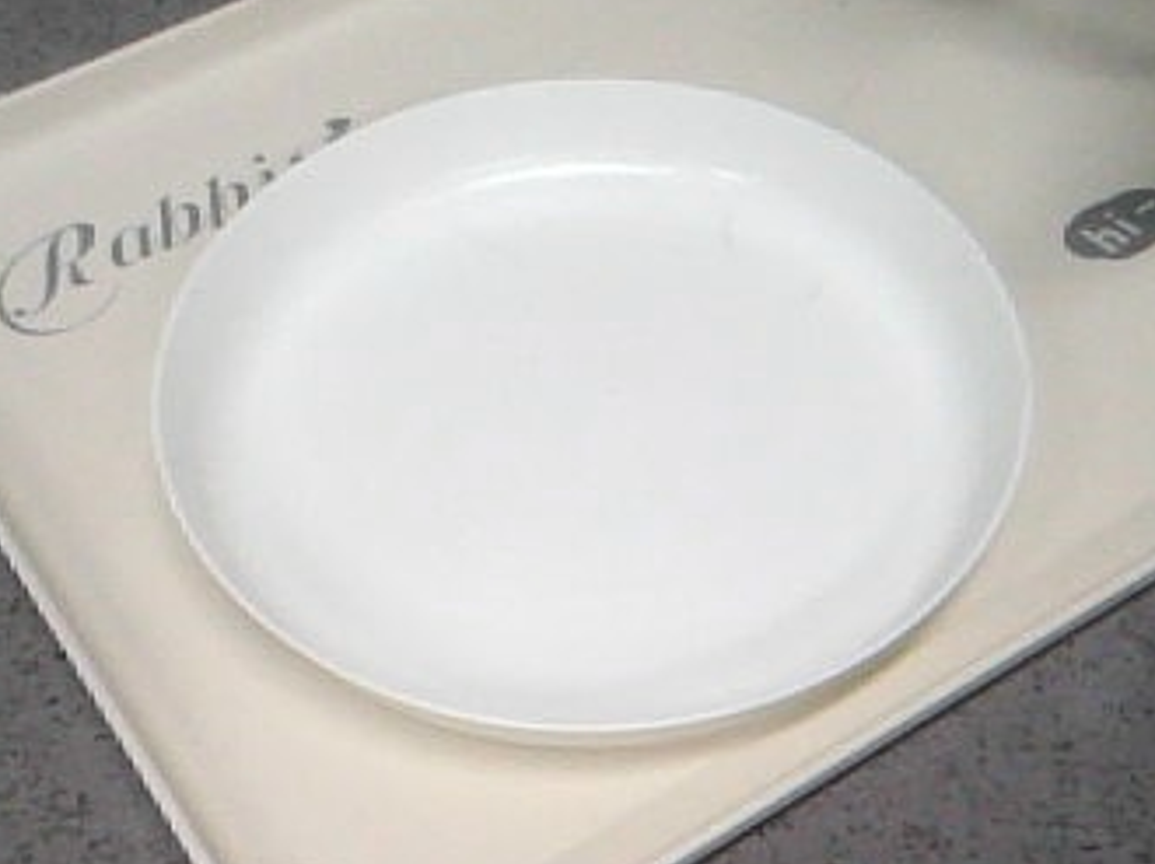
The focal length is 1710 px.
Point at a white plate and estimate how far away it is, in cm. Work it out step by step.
Position in the image: (593, 411)
Endpoints: (155, 411), (1027, 411)
Size in the image = 1027 - 155 = 872 px
Actual size ≈ 18.1 cm
Depth = focal length × actual size / size in the image = 1710 × 18.1 / 872 = 35.5 cm
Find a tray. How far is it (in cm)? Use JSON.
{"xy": [1069, 85], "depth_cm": 42.8}
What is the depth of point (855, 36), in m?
0.442
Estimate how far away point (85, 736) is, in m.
0.338
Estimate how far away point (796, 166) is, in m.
0.409
